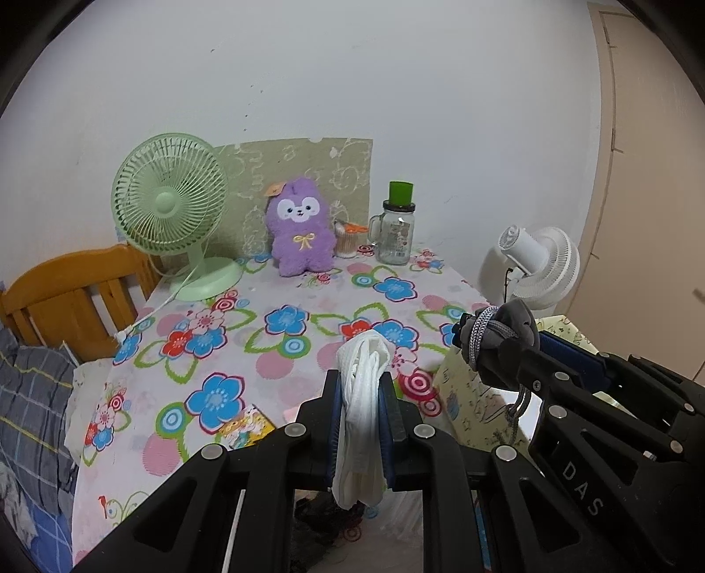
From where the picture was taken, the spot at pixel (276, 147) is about 21 inches away.
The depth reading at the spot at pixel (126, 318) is 23 inches.
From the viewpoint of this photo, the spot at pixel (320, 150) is 22 inches away.
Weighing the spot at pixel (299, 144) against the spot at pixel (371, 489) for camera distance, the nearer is the spot at pixel (371, 489).
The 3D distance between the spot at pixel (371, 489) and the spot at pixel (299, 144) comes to 25 inches.
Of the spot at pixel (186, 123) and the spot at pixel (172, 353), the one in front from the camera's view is the spot at pixel (172, 353).
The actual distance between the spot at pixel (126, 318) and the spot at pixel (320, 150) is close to 28 inches.
